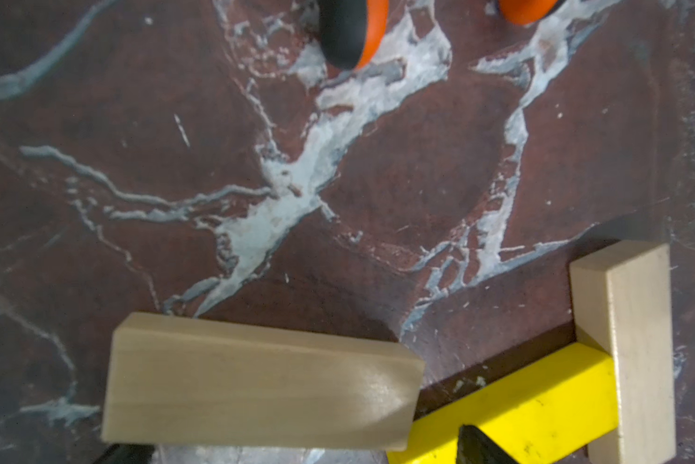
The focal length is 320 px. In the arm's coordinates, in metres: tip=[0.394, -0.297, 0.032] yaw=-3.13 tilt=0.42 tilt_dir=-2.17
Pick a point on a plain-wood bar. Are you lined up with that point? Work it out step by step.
Plain-wood bar: at (262, 385)
Spot straight below the gripper: (303, 440)
Gap right in the image ≈ -0.012 m
Gap up in the image ≈ 0.018 m
Image right, in the arm's axes = (cos(yaw), sin(yaw)) = (cos(-3.13), sin(-3.13)) = (-1.000, -0.012)
Image up, in the arm's axes = (-sin(yaw), cos(yaw)) = (0.012, -1.000)
Move = gap right × image right + gap up × image up = -0.012 × (-1.000, -0.012) + 0.018 × (0.012, -1.000) = (0.012, -0.018) m
Goal = tip + move = (0.394, -0.297) + (0.012, -0.018) = (0.406, -0.315) m
Length of the move = √(0.012² + (-0.018)²) = 0.022 m
Lined up (within 0.02 m)? 0.022 ≥ 0.02, so no
